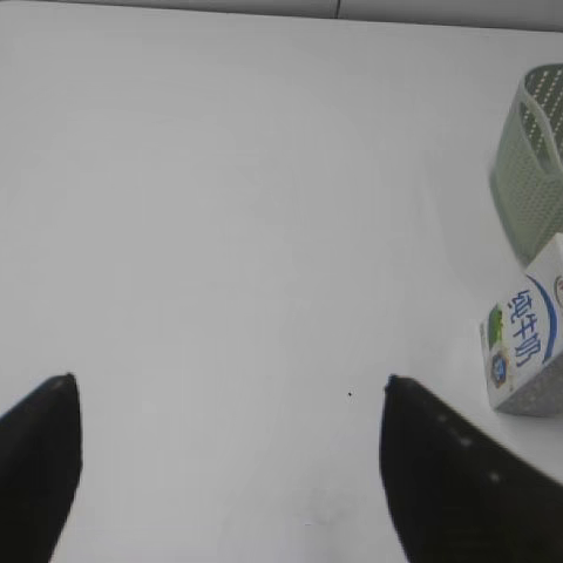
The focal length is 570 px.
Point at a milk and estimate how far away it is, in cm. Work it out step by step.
Location: (536, 333)
Opposite edges: (536, 257), (536, 414)
Span in the image = 414 - 257 = 157 px
Physical span ≈ 10.0 cm
Depth = focal length × physical span / span in the image = 570 × 10.0 / 157 = 36.3 cm
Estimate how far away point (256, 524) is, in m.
0.329
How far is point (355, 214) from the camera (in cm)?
46.9
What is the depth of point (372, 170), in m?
0.499
